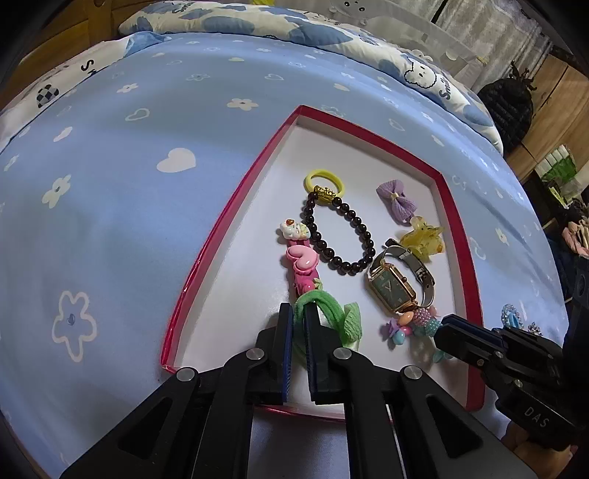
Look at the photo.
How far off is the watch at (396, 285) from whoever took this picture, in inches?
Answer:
Approx. 5.8 inches.
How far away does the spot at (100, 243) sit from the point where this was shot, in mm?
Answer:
Approx. 122 millimetres.
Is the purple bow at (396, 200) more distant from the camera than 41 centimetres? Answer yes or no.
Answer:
No.
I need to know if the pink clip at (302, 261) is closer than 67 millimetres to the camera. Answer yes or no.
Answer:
No.
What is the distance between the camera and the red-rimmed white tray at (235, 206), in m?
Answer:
Approx. 0.145 metres.
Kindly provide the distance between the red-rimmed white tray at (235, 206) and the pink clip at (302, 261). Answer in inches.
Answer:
Approx. 2.2 inches.
